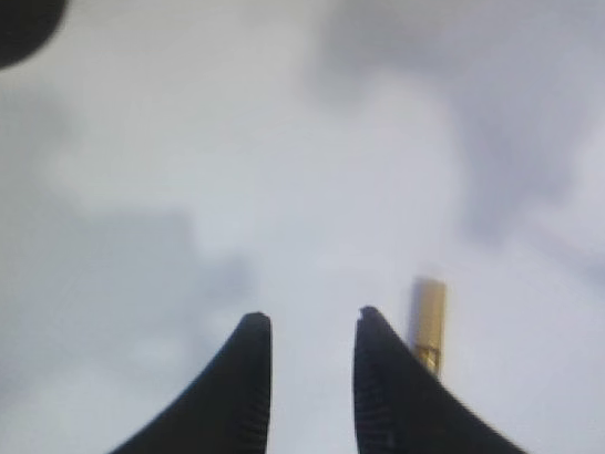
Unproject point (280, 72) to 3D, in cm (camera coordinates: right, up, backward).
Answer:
(-1.1, 8.2, -28.7)

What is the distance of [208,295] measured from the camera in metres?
0.273

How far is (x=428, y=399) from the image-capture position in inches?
3.30

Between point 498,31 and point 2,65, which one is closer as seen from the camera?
point 2,65

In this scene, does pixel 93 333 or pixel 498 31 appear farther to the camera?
pixel 498 31

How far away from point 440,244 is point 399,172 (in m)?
0.043

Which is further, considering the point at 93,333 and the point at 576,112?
the point at 576,112

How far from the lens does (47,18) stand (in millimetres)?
236

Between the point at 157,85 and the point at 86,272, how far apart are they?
0.331ft

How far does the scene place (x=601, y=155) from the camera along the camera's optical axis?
296 mm

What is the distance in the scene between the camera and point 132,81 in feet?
0.918

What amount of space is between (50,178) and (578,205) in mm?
274

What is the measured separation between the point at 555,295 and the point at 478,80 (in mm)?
121

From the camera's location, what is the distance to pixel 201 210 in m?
0.276

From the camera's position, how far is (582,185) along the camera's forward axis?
0.964 feet

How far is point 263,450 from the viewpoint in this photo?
0.360 ft

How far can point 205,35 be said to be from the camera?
0.285 metres

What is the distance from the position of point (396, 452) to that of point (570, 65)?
0.944 ft

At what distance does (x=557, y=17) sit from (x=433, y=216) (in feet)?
0.444

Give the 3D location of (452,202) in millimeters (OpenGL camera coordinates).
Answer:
(79, 13, -287)

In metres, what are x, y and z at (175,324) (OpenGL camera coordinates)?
(-0.062, -0.048, -0.270)
